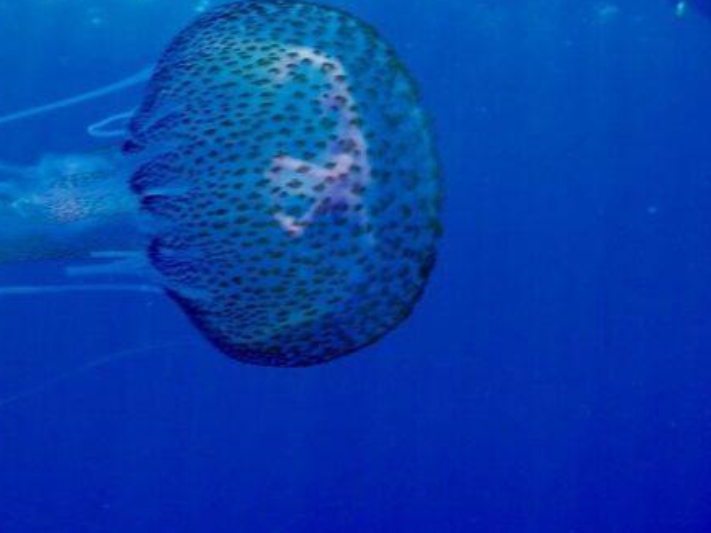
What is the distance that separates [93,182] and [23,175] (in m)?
0.22

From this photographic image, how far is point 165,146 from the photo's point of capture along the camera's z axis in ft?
9.87

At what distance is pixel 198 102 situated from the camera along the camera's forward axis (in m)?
2.96

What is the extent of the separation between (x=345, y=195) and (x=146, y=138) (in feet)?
2.17

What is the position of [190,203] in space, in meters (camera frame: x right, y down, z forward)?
(-0.49, -0.19, 2.95)

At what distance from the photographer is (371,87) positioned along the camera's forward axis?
294cm

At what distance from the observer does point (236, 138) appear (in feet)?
9.52

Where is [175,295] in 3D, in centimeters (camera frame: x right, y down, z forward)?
(-56, 9, 310)

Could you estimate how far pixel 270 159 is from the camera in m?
2.87

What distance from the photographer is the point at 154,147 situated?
3.03 metres

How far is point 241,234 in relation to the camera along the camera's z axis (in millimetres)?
2902

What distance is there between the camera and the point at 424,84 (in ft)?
73.4

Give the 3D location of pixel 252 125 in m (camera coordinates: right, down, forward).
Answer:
(-0.30, -0.41, 2.89)

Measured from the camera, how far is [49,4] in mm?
17573
